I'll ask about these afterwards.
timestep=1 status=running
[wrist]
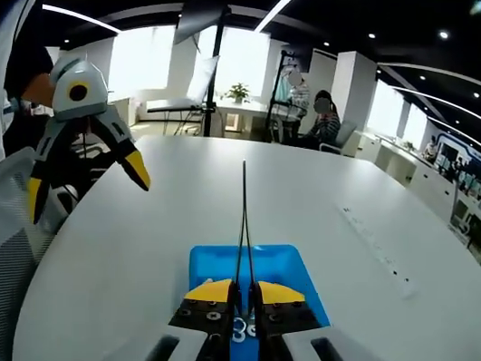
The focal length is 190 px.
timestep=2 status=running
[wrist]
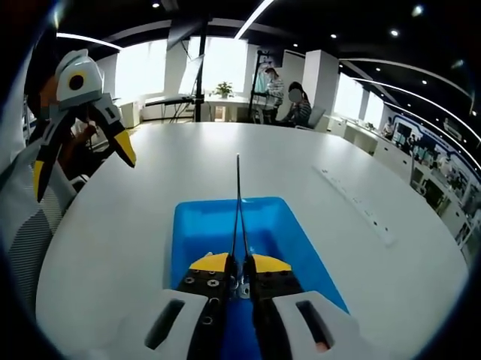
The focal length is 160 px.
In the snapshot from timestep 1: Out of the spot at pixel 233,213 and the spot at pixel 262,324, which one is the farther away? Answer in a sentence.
The spot at pixel 233,213 is further away.
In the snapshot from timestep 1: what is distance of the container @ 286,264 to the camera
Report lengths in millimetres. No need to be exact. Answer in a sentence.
The depth is 210 mm.
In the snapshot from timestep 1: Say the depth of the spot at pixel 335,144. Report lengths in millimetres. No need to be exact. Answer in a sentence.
It's about 2001 mm away.
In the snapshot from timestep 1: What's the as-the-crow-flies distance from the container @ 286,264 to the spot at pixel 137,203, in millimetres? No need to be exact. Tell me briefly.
Best guess: 277 mm.
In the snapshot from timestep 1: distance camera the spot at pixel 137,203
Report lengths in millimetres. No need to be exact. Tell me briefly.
Approximately 320 mm.
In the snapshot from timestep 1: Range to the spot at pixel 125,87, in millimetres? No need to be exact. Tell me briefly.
3535 mm, roughly.
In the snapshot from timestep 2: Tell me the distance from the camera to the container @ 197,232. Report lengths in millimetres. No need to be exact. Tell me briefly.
Estimated at 174 mm.
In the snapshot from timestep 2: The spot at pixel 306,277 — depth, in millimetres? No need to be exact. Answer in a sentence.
That's 122 mm.
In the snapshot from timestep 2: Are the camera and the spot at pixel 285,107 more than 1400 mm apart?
Yes.
